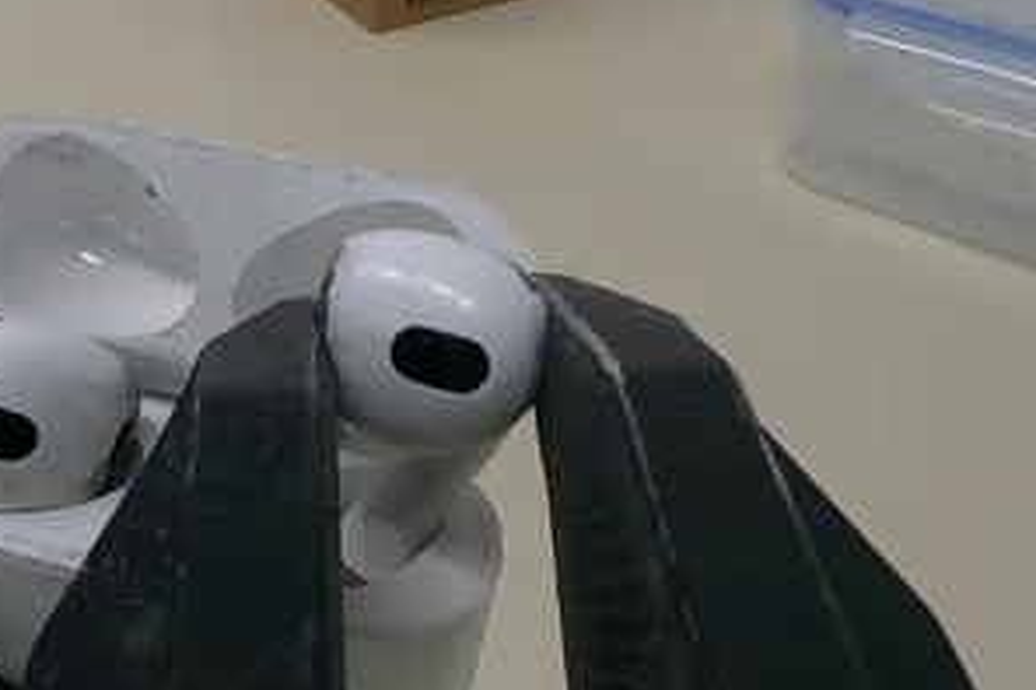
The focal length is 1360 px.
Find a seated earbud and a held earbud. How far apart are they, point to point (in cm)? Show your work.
Seated earbud: at (22, 401), depth ≈ 9.8 cm
Held earbud: at (435, 334), depth ≈ 9.2 cm
Difference in the image plane ≈ 3.0 cm
Depth difference = 9.8 − 9.2 = 0.6 cm
Total distance = √(difference in the image plane² + depth difference²) = √(3.0² + 0.6²) = 3.1 cm
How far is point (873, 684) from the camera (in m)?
0.061
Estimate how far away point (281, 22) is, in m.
0.554
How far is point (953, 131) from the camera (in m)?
0.419
